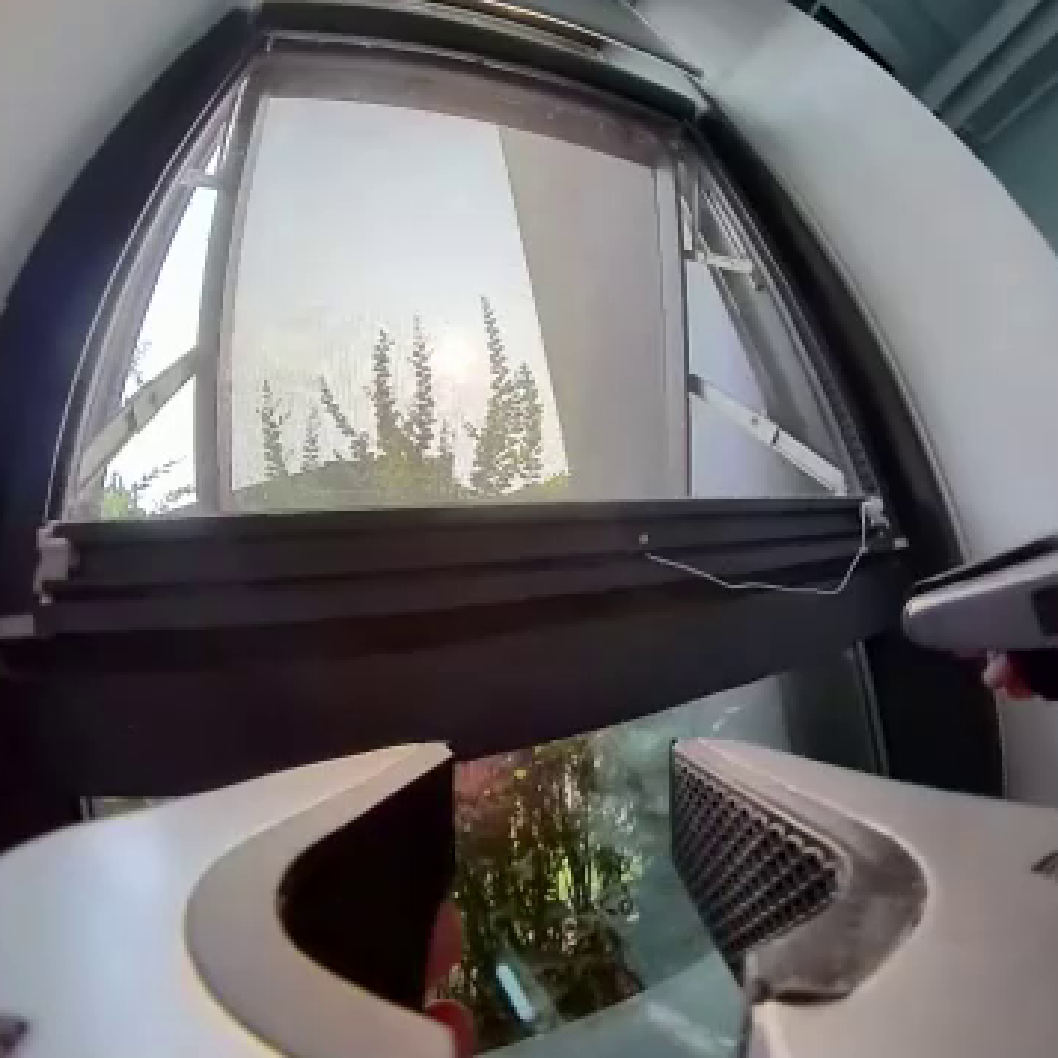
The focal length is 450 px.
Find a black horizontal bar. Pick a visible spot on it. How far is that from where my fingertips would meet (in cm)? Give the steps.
Where the fingertips would meet: pixel (607, 730), depth ≈ 11.0 cm
Black horizontal bar: pixel (462, 560), depth ≈ 23.2 cm
Forward = object depth - fingertip depth = 23.2 - 11.0 = 12.2 cm
Right of the fingertips ≈ -6.8 cm
Down from the fingertips ≈ -3.4 cm
Total distance = sqrt(forward^2 + right^2 + down^2) = sqrt(12.2^2 + (-6.8)^2 + (-3.4)^2) = 14.4 cm
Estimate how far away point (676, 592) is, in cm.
28.3
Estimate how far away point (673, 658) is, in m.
0.27
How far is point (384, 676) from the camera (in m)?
0.20
